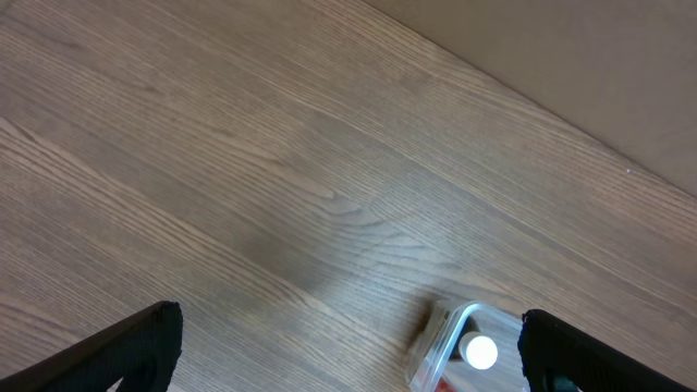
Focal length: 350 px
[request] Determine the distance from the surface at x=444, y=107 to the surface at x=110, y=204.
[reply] around 0.436 m
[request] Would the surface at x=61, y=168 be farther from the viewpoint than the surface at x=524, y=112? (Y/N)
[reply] N
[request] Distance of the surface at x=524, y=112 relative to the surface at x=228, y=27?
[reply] around 0.419 m
